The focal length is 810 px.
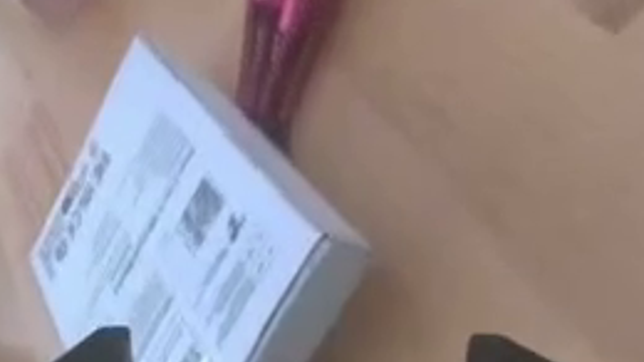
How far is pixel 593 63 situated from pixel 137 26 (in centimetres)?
17.0

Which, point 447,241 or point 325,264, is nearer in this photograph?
point 325,264

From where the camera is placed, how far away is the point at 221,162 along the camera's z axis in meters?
0.193

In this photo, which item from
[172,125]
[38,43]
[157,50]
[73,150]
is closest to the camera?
[172,125]

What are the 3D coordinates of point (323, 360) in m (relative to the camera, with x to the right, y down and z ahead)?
(0.000, 0.044, 0.195)

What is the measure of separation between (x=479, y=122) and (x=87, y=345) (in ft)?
0.397

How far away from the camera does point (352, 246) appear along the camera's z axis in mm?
163

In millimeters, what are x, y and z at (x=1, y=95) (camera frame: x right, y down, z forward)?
(-139, -37, 341)

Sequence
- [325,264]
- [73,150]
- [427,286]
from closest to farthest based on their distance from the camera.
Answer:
1. [325,264]
2. [427,286]
3. [73,150]

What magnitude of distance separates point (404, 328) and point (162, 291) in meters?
0.060

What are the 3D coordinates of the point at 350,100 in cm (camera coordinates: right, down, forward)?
(0.7, -2.1, 21.6)

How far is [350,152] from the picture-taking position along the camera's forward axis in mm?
210

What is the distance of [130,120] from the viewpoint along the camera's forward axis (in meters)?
0.233

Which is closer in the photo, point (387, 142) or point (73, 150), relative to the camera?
point (387, 142)

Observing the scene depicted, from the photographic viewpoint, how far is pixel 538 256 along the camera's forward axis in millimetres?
170

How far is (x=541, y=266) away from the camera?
16.9 centimetres

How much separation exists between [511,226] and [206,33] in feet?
0.428

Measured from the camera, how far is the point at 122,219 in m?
0.219

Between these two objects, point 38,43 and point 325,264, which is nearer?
point 325,264

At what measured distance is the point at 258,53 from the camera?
230mm

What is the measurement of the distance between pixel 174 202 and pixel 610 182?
0.101 meters

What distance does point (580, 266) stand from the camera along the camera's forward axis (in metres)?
0.164

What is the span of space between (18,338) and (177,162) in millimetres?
117
